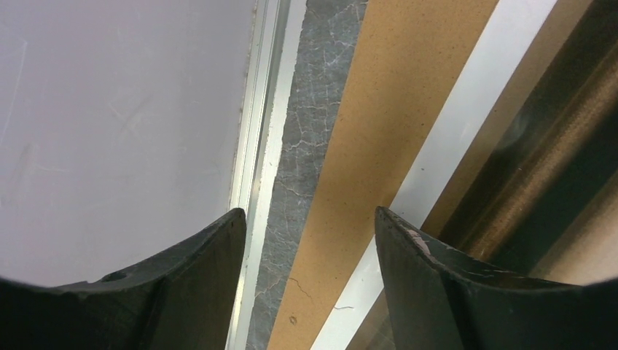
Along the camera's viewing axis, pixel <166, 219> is 24.1 centimetres out.
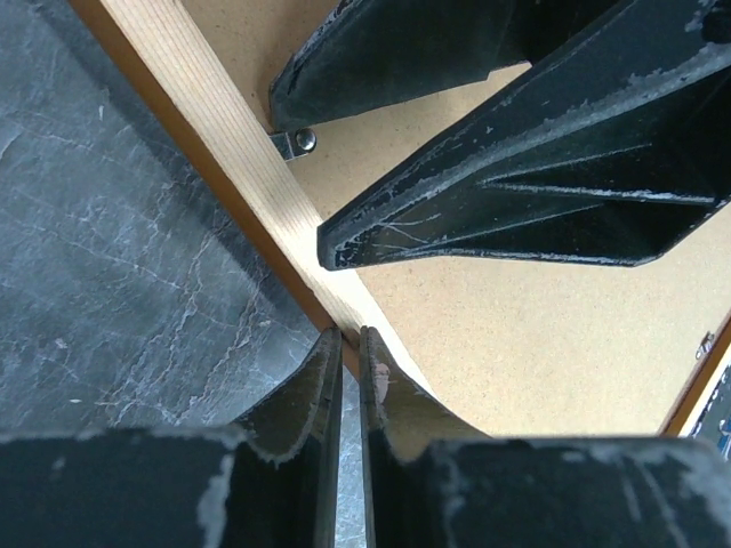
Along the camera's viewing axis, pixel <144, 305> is 13.0 centimetres out.
